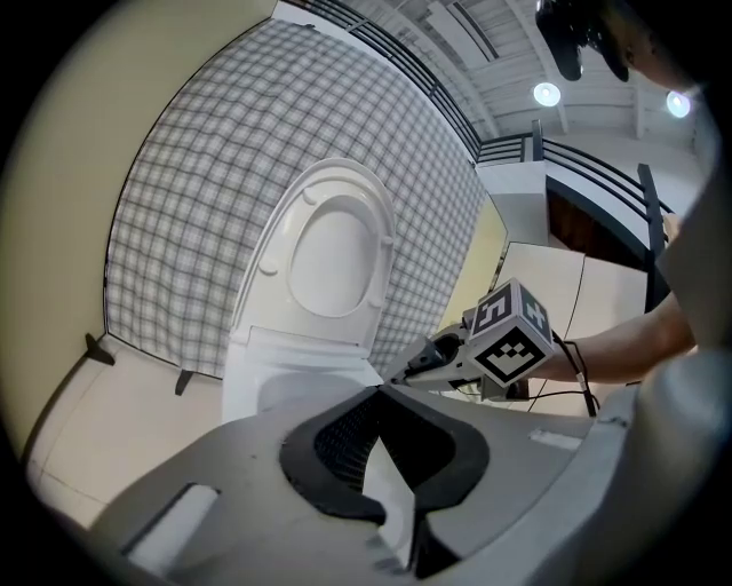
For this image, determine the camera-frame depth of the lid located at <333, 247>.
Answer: 18.3 inches
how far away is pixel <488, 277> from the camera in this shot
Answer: 59.3 inches
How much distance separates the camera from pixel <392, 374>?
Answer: 9.7 inches
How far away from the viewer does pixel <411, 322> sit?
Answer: 42.1 inches
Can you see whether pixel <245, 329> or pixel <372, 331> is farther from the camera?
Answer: pixel <372, 331>
